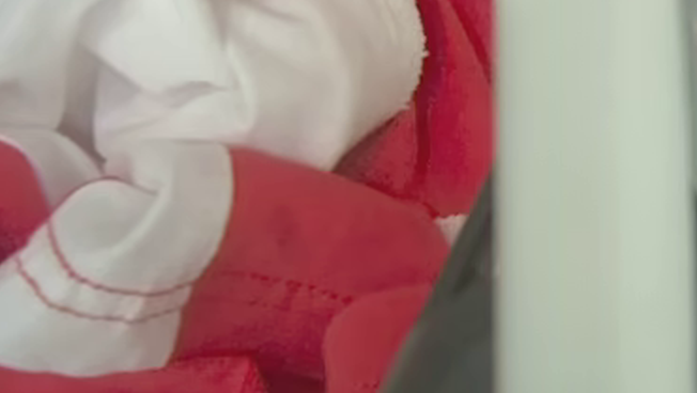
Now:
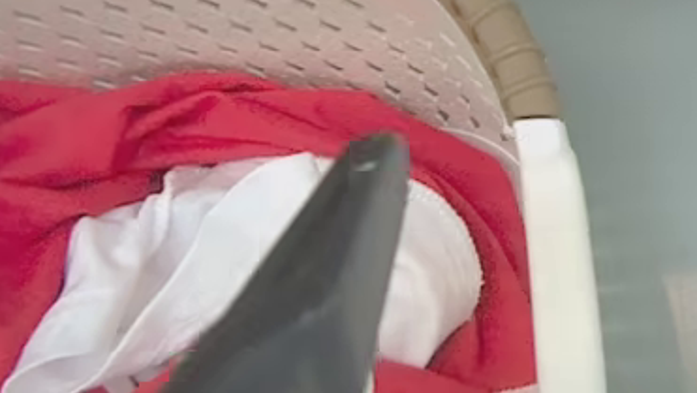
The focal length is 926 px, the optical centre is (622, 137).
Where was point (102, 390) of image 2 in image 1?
out of view
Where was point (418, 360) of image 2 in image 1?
[320, 158]
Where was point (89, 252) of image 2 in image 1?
out of view
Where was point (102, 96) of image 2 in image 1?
out of view
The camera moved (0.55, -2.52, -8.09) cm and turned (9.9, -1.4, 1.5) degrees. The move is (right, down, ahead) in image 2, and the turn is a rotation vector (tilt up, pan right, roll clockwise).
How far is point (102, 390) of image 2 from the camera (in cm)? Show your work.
In image 1: out of view, so can't triangulate
Estimated depth ≈ 21.2 cm
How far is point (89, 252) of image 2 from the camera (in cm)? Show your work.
In image 1: out of view, so can't triangulate
Estimated depth ≈ 22.4 cm
